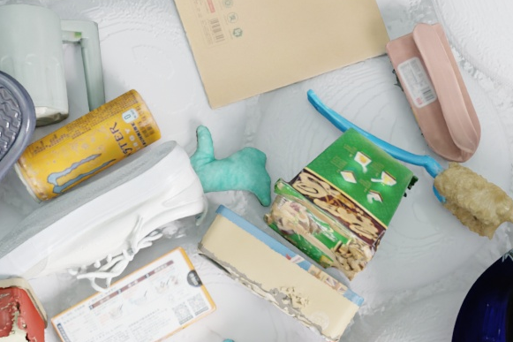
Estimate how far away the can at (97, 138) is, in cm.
82.9
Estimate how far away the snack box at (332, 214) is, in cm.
81.2
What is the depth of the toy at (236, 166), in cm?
84.6
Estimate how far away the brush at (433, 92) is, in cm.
83.8
